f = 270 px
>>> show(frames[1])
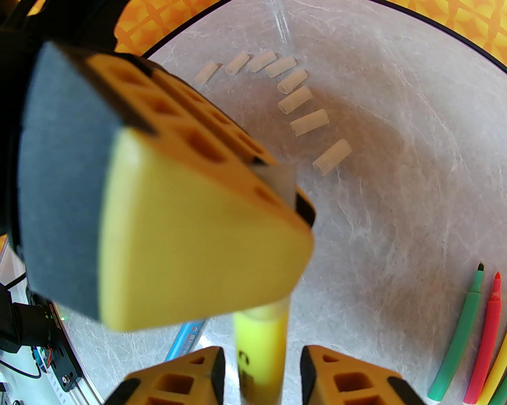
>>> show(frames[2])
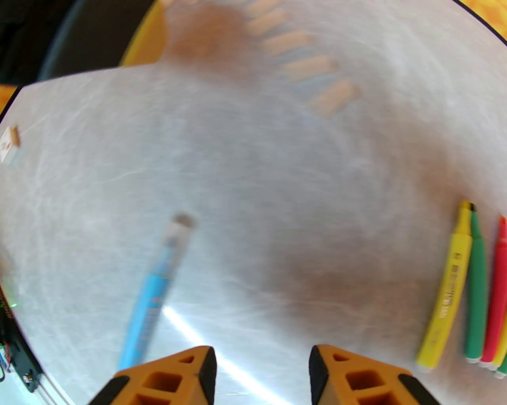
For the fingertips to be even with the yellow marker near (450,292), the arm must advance 4 centimetres.
